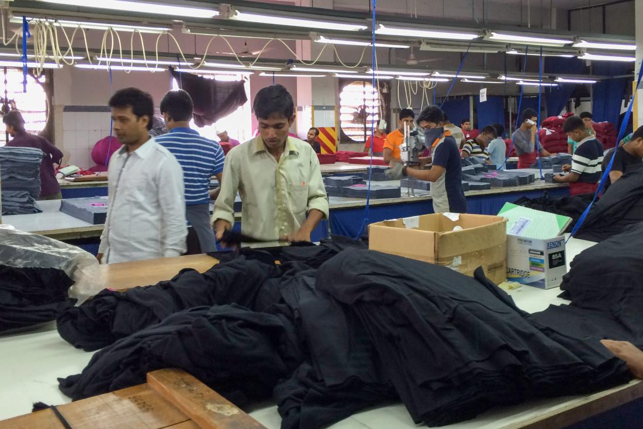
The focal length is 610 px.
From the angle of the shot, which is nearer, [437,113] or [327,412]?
[327,412]

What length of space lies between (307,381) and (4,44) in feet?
18.9

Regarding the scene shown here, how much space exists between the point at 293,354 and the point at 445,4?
13.4 m

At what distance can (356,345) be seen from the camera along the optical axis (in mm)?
1356

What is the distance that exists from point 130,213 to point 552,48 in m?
6.91

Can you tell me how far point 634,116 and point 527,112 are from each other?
335 centimetres

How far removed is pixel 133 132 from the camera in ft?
8.92

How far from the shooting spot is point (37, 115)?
11164 millimetres

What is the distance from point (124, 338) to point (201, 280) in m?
0.36

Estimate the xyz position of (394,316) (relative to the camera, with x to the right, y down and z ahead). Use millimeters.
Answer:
(158, 220, 1312)

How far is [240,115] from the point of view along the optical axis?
531 inches

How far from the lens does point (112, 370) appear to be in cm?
138

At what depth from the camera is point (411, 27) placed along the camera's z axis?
4.80 metres

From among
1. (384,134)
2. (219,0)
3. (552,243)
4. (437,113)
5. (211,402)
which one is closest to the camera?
(211,402)

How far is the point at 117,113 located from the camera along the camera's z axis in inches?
107

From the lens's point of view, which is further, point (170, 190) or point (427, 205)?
point (427, 205)

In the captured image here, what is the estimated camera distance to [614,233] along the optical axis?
10.5ft

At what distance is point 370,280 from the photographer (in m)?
1.37

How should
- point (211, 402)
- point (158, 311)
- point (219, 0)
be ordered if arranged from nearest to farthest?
point (211, 402)
point (158, 311)
point (219, 0)

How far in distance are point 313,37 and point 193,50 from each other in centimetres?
825

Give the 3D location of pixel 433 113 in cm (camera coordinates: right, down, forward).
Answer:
(92, -83, 503)

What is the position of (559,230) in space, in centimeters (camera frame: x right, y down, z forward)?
(95, 7, 244)

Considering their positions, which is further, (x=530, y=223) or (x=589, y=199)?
(x=589, y=199)
